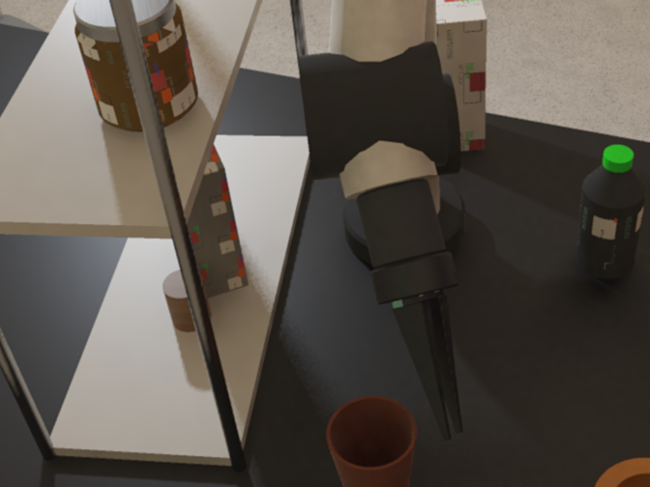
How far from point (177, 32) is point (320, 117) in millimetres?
136

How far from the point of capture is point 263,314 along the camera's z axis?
3.822 feet

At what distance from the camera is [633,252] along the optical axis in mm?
1160

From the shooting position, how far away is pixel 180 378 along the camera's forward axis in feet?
3.643

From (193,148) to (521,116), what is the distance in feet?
5.643

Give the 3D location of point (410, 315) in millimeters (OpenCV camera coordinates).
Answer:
(73, 61, 898)

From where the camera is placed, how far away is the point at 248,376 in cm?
110.4

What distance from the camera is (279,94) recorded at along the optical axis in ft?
4.872

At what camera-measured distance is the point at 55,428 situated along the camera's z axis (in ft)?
3.536

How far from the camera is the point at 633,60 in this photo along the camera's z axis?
2.616m

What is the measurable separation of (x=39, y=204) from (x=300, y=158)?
1.789 feet

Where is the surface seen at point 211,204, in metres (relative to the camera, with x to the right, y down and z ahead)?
(-0.118, -0.041, 1.104)

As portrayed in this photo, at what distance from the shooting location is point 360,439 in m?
0.984

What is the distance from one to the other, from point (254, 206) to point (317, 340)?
0.741 feet

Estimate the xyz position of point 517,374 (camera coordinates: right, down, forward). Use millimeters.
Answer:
(199, 136, 1090)

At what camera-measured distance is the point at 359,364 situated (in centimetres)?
111.9

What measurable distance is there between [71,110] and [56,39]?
124 mm

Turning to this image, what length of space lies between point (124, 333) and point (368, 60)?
1.475 ft
